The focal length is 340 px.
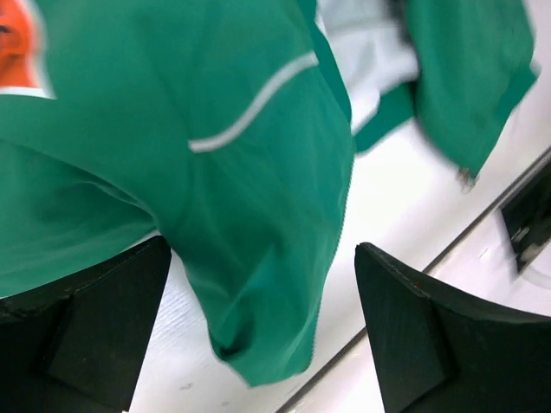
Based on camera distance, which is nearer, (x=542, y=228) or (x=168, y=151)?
(x=168, y=151)

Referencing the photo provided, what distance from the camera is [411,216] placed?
360 mm

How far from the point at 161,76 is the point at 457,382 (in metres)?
0.13

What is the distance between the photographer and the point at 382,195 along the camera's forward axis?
338mm

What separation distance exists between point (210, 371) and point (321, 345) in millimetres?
109

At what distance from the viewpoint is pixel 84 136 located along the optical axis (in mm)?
109

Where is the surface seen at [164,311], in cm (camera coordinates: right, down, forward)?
(-8.3, 7.8, 25.2)

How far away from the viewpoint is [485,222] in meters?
0.41

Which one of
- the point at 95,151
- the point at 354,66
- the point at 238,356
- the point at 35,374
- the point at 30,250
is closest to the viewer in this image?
the point at 35,374

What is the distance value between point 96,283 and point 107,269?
12 millimetres

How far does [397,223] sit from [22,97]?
1.066 ft

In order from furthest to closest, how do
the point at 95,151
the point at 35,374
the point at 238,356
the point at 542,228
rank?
the point at 542,228
the point at 238,356
the point at 95,151
the point at 35,374

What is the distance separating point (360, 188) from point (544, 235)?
32.6cm

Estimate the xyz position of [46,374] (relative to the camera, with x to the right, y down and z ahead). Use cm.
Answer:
(-4.9, 3.6, 7.1)

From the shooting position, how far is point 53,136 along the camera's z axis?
0.10 m

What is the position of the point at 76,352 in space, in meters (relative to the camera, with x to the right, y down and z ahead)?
(-0.048, 0.036, 0.081)

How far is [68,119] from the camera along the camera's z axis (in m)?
0.11

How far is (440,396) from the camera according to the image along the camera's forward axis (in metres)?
0.07

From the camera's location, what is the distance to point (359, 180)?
32.4 cm

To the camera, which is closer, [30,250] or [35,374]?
[35,374]

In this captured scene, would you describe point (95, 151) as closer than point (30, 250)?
Yes

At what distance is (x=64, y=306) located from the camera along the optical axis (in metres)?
0.08

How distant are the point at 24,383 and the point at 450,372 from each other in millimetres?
86
